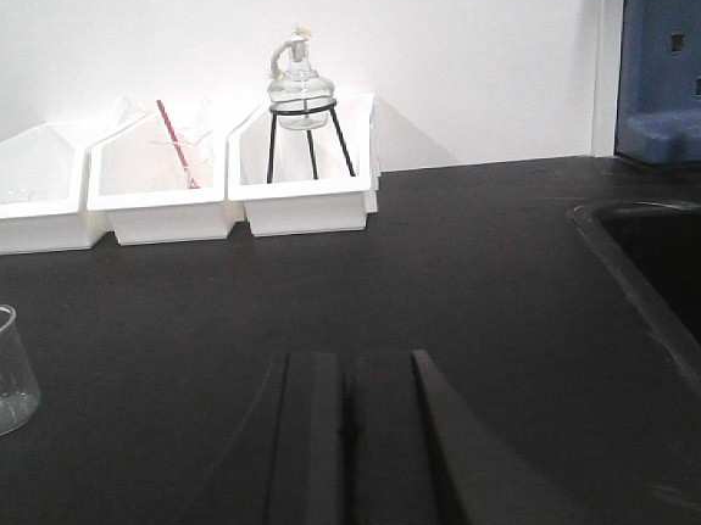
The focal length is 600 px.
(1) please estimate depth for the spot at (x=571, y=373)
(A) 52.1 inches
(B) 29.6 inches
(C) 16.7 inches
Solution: C
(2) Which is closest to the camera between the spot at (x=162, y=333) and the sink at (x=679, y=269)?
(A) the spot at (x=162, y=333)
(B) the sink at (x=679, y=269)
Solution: A
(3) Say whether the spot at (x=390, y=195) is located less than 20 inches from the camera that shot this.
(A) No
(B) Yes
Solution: A
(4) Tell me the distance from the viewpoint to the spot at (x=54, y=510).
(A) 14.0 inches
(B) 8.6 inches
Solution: A
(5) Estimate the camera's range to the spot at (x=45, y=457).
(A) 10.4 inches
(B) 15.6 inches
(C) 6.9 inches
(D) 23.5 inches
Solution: B
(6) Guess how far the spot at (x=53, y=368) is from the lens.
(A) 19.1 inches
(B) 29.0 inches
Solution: A
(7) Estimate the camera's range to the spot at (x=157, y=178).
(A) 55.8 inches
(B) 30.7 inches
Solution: B
